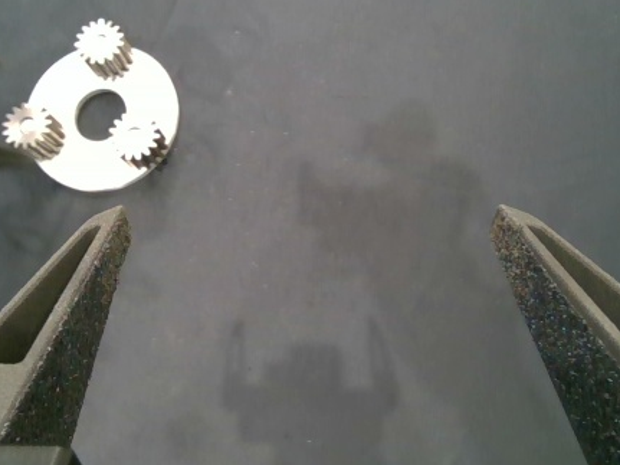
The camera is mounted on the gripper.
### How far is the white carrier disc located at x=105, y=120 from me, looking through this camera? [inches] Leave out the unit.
16

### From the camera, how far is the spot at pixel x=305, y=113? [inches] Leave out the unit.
16

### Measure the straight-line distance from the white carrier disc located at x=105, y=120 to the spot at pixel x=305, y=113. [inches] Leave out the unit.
7

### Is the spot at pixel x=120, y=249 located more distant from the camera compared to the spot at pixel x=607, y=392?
yes

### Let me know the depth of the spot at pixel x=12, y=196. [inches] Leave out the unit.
15

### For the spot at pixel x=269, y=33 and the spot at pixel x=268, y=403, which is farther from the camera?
spot at pixel x=269, y=33

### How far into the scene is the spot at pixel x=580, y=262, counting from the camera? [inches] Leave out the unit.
4

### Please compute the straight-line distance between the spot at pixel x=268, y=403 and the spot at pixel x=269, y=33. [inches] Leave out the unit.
13

